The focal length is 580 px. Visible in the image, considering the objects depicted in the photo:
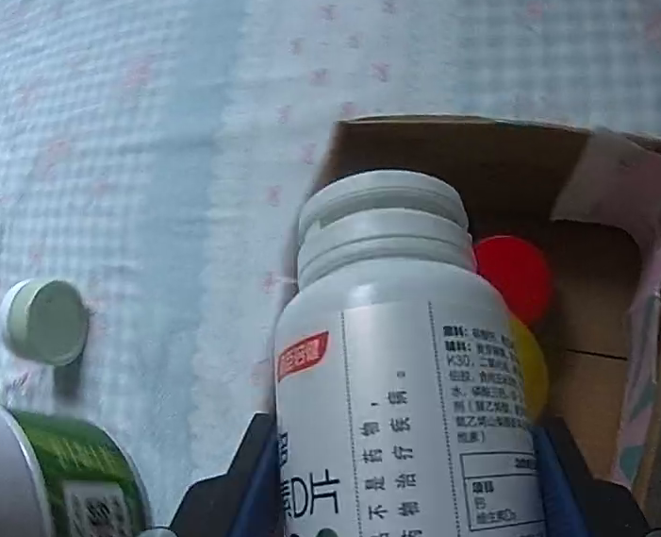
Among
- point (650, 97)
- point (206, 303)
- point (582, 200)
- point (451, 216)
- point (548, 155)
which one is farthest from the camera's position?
point (206, 303)

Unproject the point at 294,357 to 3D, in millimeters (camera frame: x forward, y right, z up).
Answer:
(107, -7, -16)

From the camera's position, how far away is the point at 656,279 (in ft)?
0.76

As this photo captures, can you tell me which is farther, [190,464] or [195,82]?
[195,82]

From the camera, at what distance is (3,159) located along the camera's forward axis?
21.52 inches

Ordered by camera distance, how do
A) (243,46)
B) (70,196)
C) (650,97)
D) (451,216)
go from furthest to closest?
(70,196) → (243,46) → (650,97) → (451,216)

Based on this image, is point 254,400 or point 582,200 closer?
point 582,200

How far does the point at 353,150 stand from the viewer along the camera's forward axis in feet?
0.95

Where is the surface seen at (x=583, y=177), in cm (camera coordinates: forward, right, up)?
(25.9, 12.1, 4.5)

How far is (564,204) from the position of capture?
285 millimetres

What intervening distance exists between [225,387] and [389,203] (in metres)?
0.30

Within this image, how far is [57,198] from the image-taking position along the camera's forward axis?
49.5cm

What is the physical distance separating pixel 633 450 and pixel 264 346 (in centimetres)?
24.2

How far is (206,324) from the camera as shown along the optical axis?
0.40 m

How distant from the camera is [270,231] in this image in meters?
0.40

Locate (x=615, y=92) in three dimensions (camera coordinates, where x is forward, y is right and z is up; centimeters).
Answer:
(32.1, 17.6, 11.4)

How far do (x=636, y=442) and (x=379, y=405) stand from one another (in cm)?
17.4

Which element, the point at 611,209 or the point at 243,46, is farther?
the point at 243,46

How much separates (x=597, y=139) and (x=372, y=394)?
189 millimetres

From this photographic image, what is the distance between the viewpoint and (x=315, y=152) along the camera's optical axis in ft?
1.30

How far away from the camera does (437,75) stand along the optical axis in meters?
0.37

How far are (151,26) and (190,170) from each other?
17.4cm

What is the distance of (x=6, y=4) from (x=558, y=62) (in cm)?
70.1
